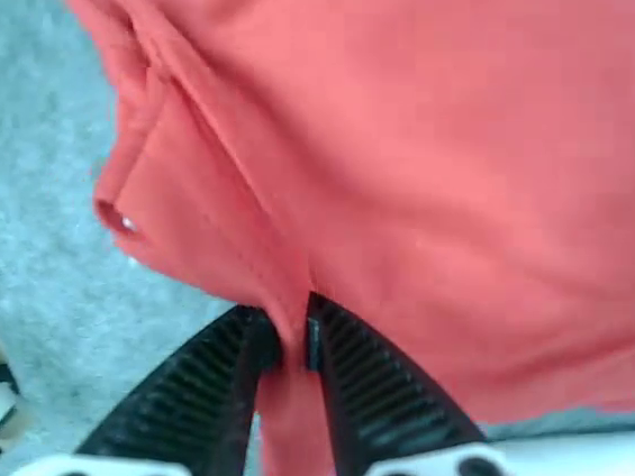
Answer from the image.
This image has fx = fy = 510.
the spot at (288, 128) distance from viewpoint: 0.14 meters.
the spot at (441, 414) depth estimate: 0.09 meters.
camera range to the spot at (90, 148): 0.16 meters.
